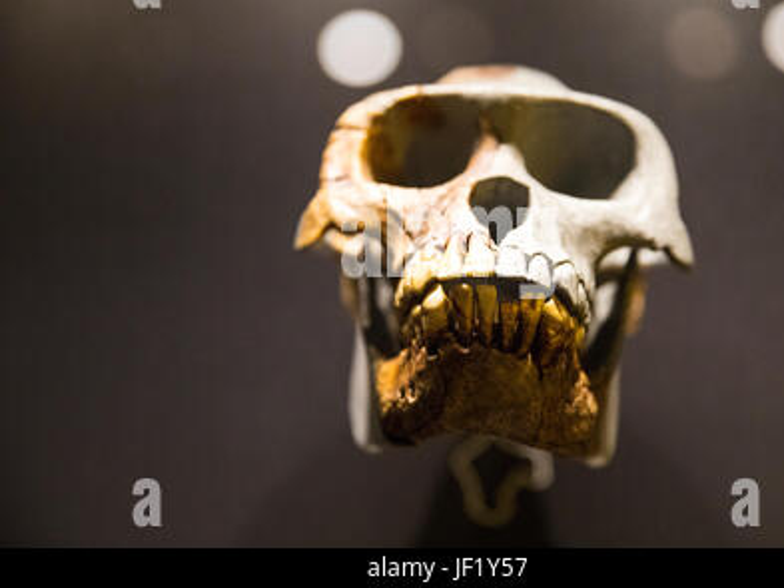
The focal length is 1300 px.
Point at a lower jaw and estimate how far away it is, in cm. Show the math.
Position in the image: (489, 397)
Opposite edges: (378, 385), (599, 409)
Size in pixels = √((599 − 378)² + (409 − 385)²) = 222 px
True size ≈ 7.2 cm
Depth = focal length × true size / size in pixels = 1300 × 7.2 / 222 = 42.2 cm
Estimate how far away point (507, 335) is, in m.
0.404
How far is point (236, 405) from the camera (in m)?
0.567
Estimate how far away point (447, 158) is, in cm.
49.7
